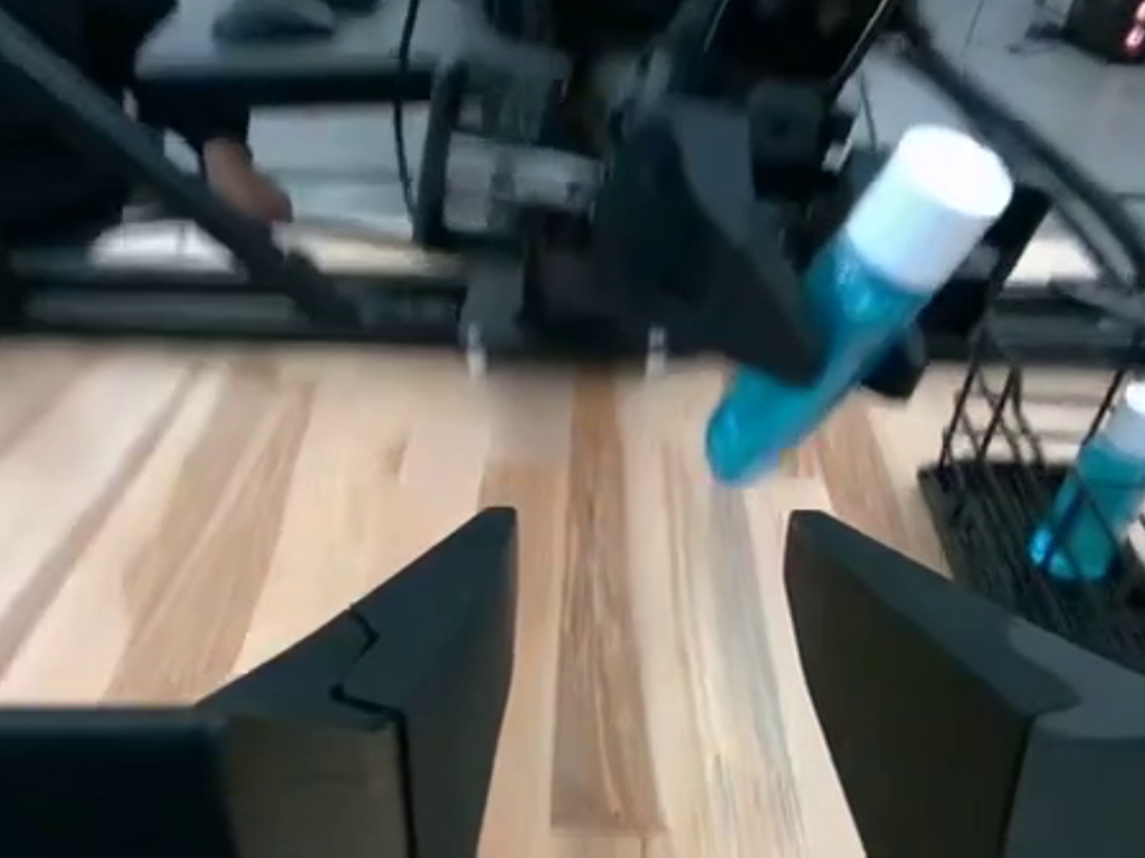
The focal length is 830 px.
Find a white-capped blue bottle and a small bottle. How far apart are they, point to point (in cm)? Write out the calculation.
White-capped blue bottle: at (936, 201), depth ~ 14.4 cm
Small bottle: at (1123, 459), depth ~ 31.4 cm
Difference across the image ~ 15.8 cm
Depth difference = 31.4 - 14.4 = 17.0 cm
Total distance = sqrt(difference across the image**2 + depth difference**2) = sqrt(15.8**2 + 17.0**2) = 23.2 cm
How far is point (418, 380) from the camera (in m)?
0.49
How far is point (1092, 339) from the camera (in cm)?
50.3
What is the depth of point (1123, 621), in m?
0.34
